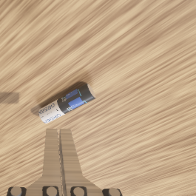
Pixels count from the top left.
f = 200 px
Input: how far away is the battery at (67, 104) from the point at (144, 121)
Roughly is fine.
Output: 3 in
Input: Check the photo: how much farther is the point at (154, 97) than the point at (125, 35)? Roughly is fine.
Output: 2 in
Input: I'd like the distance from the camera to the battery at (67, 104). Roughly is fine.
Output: 6 in
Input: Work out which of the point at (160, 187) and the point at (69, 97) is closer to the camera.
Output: the point at (69, 97)
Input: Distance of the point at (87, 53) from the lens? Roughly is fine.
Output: 6 in
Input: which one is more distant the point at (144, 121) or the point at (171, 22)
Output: the point at (144, 121)
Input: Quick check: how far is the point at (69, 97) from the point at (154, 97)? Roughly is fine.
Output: 3 in
